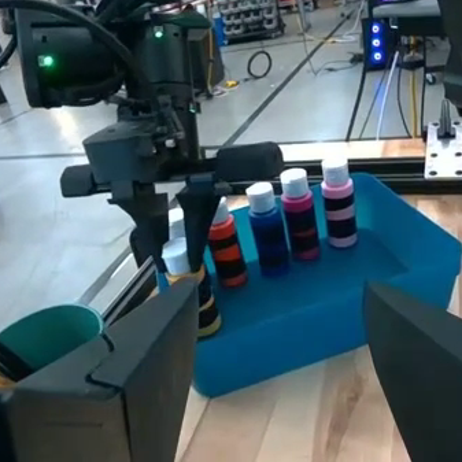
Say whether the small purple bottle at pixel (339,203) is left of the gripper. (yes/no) No.
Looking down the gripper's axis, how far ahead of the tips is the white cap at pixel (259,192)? 0.327 meters along the approach axis.
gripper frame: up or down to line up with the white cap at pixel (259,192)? In gripper coordinates, pointing straight at the white cap at pixel (259,192) requires the gripper to move down.
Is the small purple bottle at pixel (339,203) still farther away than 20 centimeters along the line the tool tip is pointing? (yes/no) Yes.
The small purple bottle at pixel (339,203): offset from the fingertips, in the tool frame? Move the gripper 0.092 meters right, 0.088 meters down and 0.349 meters forward.
